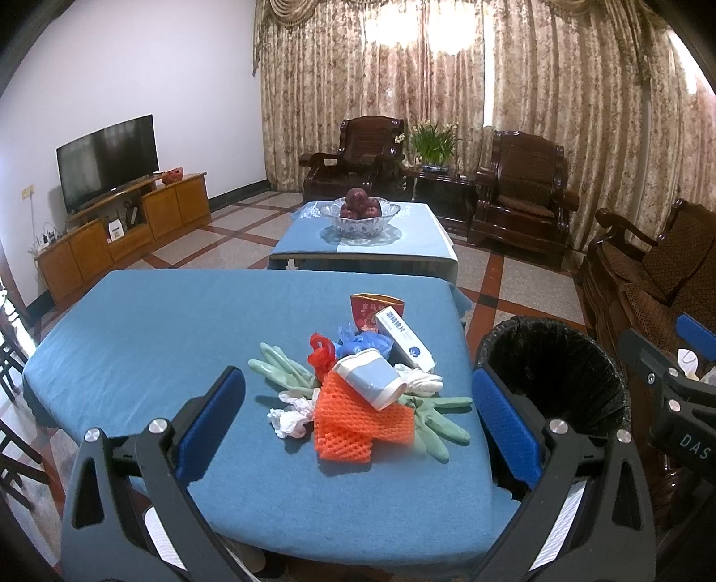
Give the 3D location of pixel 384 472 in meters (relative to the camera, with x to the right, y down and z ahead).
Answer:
(0.033, 0.230, 0.299)

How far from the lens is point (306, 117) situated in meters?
3.016

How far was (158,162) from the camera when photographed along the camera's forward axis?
2.207 metres

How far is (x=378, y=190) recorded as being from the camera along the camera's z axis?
233.6 cm

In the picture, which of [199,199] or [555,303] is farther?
[199,199]

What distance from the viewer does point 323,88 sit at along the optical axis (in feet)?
8.842

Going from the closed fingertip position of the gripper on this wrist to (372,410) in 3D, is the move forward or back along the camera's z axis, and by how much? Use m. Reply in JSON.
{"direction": "forward", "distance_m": 0.195}

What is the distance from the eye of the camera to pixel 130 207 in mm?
2034

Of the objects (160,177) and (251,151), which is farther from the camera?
(251,151)

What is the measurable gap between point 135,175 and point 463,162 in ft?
11.002

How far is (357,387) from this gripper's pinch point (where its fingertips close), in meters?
0.203

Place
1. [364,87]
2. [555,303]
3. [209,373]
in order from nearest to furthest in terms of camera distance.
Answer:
[209,373]
[555,303]
[364,87]

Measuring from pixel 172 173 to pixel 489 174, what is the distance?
9.891 feet

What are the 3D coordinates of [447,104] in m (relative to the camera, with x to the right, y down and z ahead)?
(0.885, -1.885, 2.179)

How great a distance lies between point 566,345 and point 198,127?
12.526 ft

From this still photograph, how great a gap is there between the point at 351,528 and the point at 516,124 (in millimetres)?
2991

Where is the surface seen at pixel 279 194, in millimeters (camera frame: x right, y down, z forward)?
(-1104, -1371, 3553)

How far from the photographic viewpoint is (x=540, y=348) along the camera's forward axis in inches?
19.45

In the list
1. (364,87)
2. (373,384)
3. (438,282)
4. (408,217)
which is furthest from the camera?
(364,87)

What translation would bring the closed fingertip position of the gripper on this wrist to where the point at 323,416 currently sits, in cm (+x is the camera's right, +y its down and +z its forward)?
(-4.2, 11.0, 17.0)

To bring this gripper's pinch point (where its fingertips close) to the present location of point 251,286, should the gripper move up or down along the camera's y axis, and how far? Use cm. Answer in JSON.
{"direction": "up", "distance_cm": 5.3}

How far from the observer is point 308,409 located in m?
0.355

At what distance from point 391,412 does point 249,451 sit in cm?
20.7

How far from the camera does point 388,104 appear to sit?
2448 millimetres

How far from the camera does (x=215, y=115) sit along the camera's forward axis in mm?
2636

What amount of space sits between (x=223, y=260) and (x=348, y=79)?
2.485 metres

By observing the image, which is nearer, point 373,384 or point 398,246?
point 373,384
